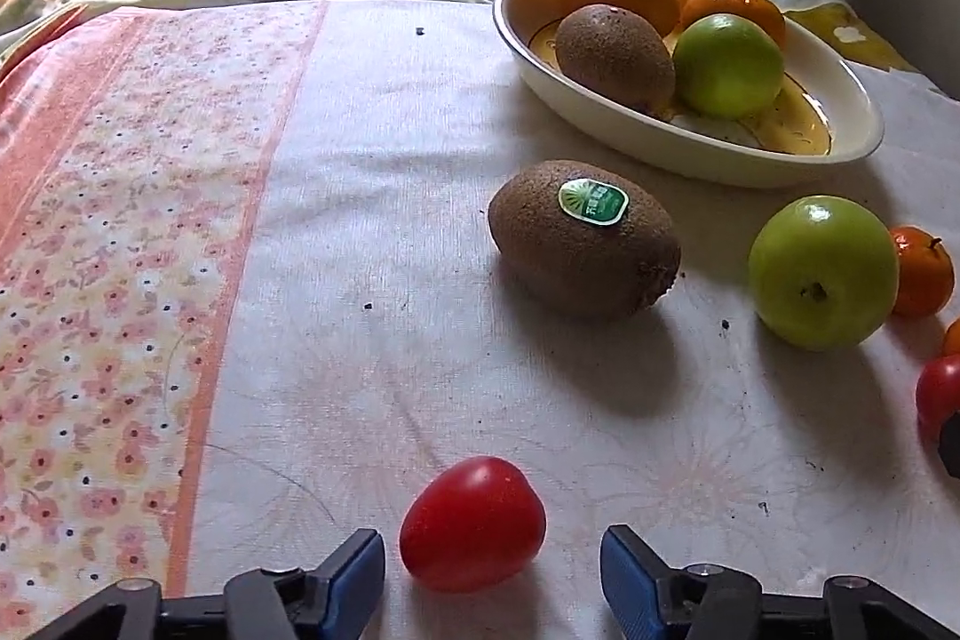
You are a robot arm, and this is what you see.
Prompt: How much is the width of the red tomato at (476,524)? No need to be exact.
Response: ~4 cm

Prompt: distance from camera to the red tomato at (476,524)? No need to be exact.
Response: ~15 cm

Prompt: How much distance lies between the red tomato at (476,524) and the green apple at (821,259), point to point? No need to be exact.
Response: ~14 cm

Prompt: So which is further, the bowl at (821,83) or the green apple at (821,259)?
Response: the bowl

